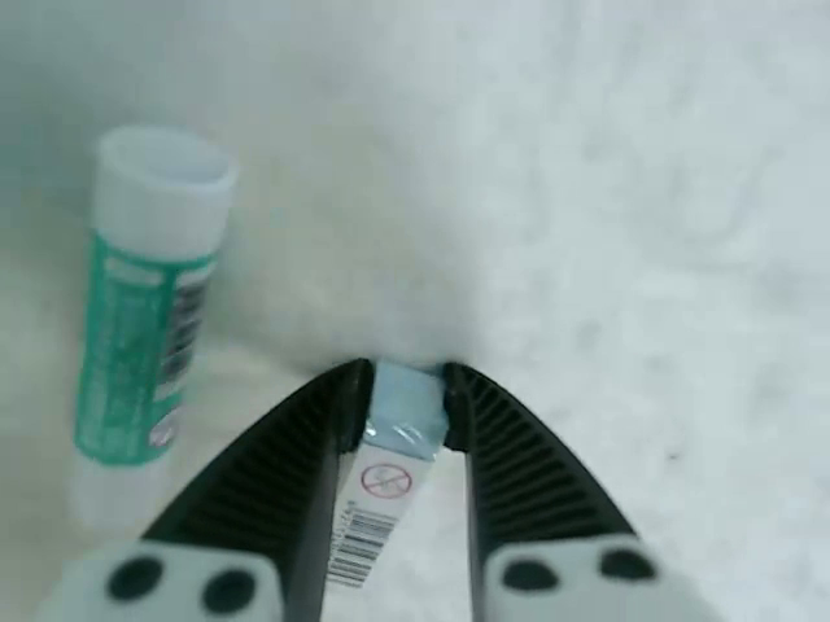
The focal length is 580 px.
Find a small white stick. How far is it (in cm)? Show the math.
Pixel: (387, 473)
Endpoints: (349, 466), (419, 488)
Span in the image = √((419 − 349)² + (488 − 466)²) = 73 px
Real span ≈ 1.8 cm
Distance from the camera = focal length × real span / span in the image = 580 × 1.8 / 73 = 14.3 cm
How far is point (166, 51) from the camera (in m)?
0.114
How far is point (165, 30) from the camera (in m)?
0.112
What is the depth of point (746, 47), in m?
0.114
